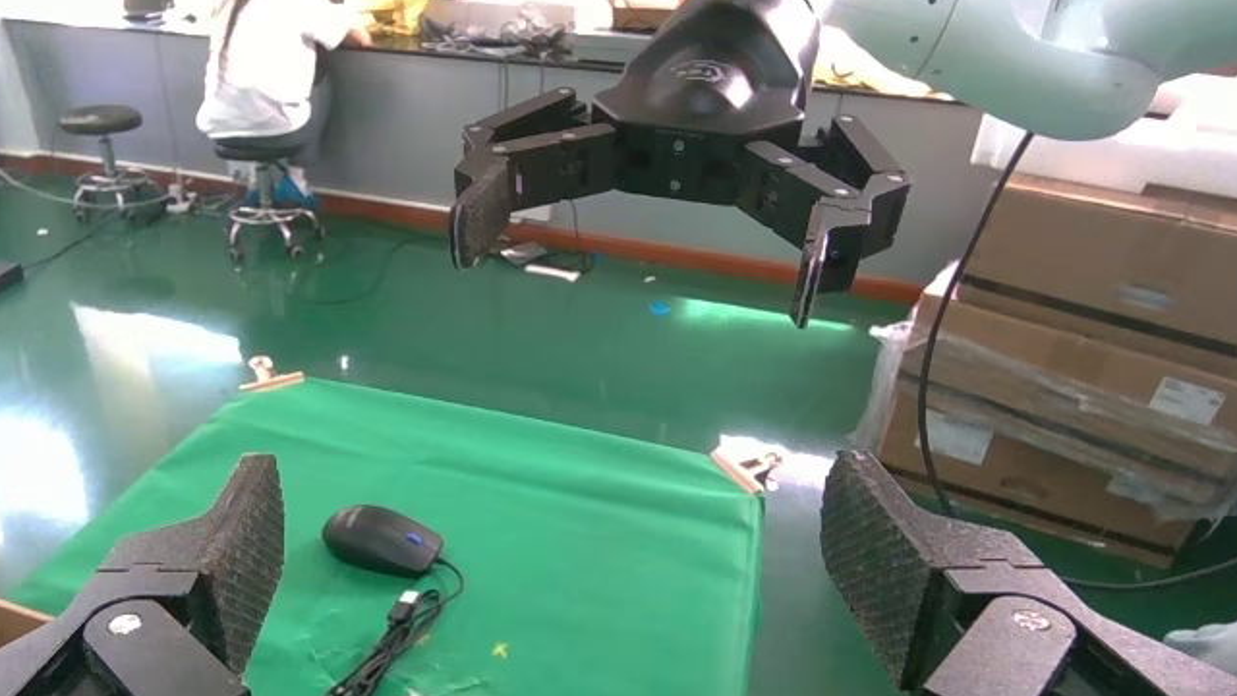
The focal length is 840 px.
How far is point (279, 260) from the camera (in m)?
3.259
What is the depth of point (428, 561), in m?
0.740
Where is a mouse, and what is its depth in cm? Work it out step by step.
Pixel: (379, 538)
Edges: (326, 524), (441, 557)
Span in the image = sqrt((441 - 326)**2 + (557 - 524)**2) = 120 px
Real span ~ 10.8 cm
Depth = focal length * real span / span in the image = 840 * 10.8 / 120 = 75.6 cm
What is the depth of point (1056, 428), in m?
1.772
